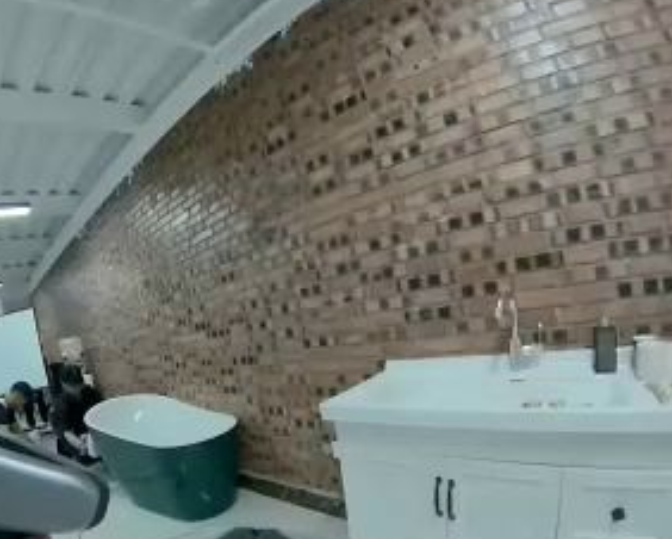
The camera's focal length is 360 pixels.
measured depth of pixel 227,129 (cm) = 202.4
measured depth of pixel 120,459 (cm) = 176.4
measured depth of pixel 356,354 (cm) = 159.0
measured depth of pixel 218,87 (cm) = 205.8
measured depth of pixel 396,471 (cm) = 95.5
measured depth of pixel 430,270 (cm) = 140.6
